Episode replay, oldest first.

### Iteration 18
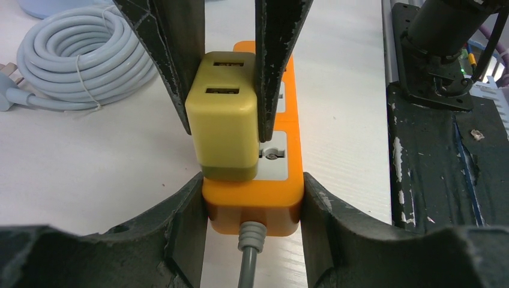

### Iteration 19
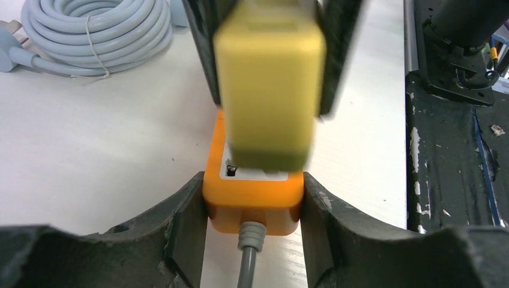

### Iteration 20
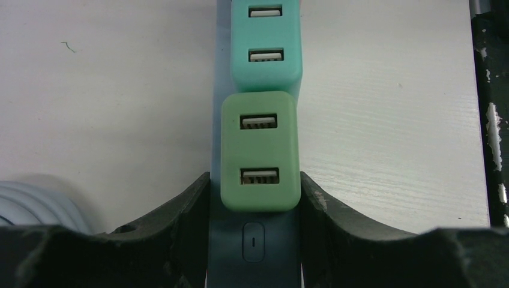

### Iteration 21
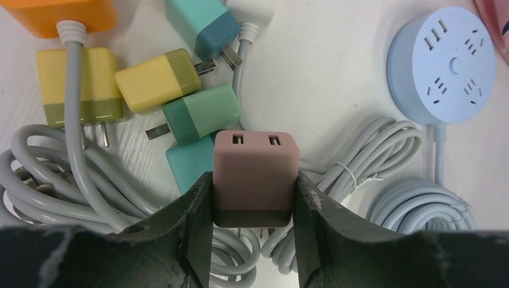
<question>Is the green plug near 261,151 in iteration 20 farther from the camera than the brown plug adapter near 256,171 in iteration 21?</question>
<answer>No.</answer>
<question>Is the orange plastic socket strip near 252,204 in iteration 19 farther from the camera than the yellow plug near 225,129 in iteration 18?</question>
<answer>Yes.</answer>
